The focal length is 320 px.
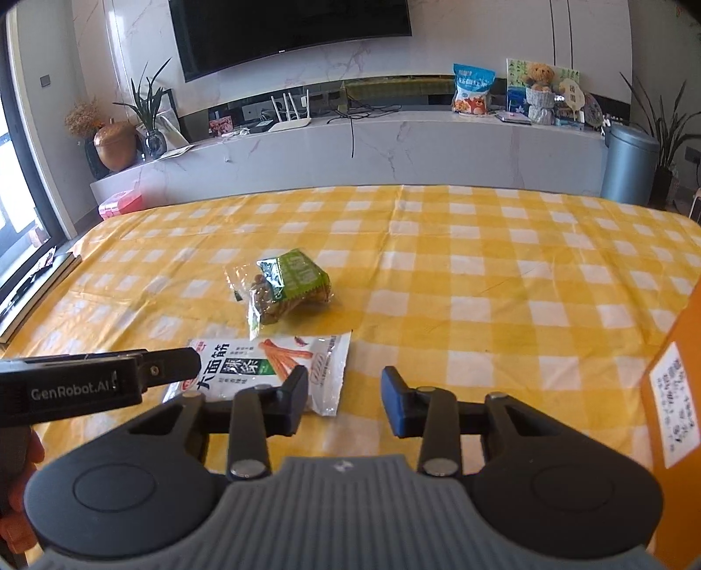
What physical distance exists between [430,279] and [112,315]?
324 millimetres

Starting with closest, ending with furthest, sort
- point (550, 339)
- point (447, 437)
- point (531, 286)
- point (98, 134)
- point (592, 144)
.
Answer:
point (447, 437) → point (550, 339) → point (531, 286) → point (592, 144) → point (98, 134)

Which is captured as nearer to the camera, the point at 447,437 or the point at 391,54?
the point at 447,437

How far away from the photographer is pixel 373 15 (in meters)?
1.021

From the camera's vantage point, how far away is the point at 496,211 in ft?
1.108

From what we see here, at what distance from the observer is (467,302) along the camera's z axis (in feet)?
0.776

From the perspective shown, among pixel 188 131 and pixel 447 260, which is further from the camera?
pixel 188 131

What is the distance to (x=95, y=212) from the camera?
6.194 feet

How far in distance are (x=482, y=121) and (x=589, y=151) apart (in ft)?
1.694

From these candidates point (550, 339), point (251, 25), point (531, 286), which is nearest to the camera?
point (550, 339)

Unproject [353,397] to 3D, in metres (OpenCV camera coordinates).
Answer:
(0.005, 0.061, 0.191)

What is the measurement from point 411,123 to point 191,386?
1.319 meters

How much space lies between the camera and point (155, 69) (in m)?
1.352

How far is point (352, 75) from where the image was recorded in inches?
51.92

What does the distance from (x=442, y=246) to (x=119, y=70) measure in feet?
7.717

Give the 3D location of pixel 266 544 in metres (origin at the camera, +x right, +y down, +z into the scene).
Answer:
(-0.011, 0.036, 0.037)

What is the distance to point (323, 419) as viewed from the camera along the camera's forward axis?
0.180 meters

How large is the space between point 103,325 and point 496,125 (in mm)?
1413

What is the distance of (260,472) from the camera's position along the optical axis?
0.182 ft

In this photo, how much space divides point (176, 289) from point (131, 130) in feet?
6.741

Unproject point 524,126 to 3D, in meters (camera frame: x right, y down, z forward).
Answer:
(0.740, -0.699, 1.083)

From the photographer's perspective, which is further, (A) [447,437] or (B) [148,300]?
(B) [148,300]

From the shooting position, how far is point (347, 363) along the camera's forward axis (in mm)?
211
